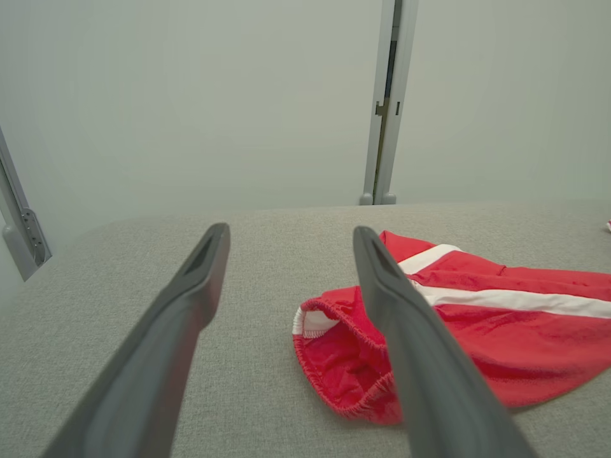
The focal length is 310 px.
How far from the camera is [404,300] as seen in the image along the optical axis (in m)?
0.08

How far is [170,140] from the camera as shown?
2.592 ft

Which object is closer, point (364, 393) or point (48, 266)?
point (364, 393)

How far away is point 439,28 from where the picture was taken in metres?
0.76

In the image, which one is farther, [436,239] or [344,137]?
[344,137]

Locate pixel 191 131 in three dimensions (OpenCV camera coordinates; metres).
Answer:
(-0.301, -0.257, 0.789)

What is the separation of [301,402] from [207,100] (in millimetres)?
737

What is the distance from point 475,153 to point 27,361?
1.06m

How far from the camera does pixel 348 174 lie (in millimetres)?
911

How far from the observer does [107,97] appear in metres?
0.71

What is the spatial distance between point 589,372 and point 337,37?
0.77m

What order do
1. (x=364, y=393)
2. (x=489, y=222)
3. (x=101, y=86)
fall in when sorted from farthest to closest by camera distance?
(x=101, y=86) → (x=489, y=222) → (x=364, y=393)

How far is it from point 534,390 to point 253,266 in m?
0.28

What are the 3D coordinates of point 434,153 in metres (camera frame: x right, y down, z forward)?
(0.371, -0.219, 0.912)

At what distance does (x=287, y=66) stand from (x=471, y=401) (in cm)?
82.1

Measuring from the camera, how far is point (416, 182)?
0.95m

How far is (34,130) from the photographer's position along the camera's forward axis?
717 millimetres

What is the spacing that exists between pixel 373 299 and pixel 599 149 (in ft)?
4.15

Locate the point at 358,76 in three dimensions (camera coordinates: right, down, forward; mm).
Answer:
(134, -392, 787)

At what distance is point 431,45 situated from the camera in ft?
2.54

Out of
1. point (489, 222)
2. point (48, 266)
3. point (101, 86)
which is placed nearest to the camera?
point (48, 266)

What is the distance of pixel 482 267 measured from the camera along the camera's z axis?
32.1 centimetres
